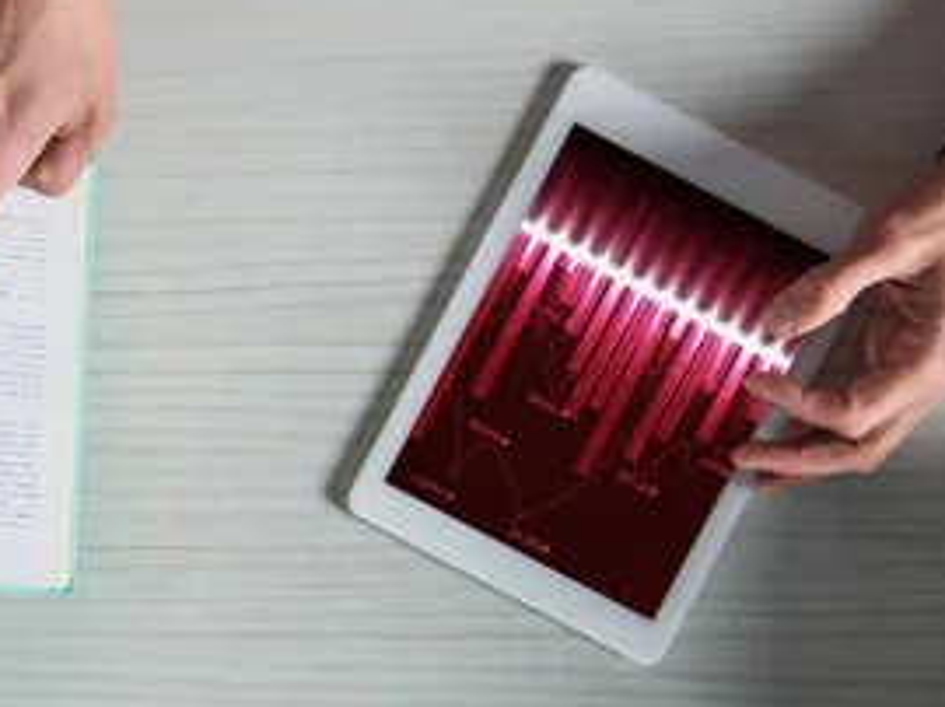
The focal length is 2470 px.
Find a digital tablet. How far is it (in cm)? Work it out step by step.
Location: (603, 365)
Opposite edges: (512, 596), (701, 127)
Size in the image = sqrt((701 - 512)^2 + (596 - 127)^2) = 506 px
Real size ≈ 24.8 cm
Depth = focal length * real size / size in the image = 2470 * 24.8 / 506 = 121.1 cm
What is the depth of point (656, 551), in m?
1.21
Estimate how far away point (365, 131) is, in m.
1.21
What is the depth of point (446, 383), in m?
1.21
